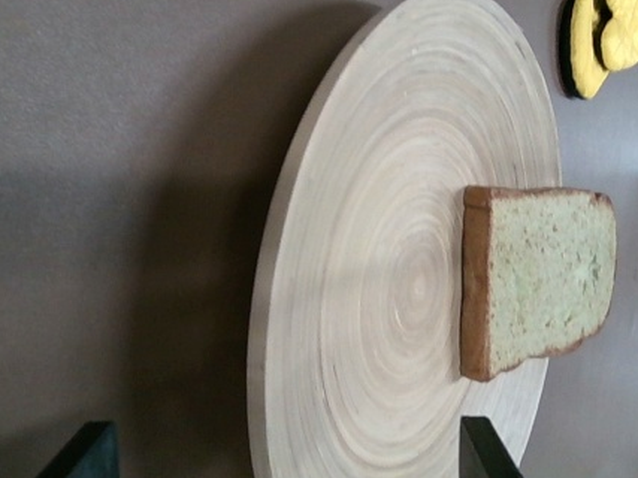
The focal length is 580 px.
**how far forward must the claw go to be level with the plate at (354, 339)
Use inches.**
Approx. 4.0 in.

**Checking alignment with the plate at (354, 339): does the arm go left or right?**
I'd say right.

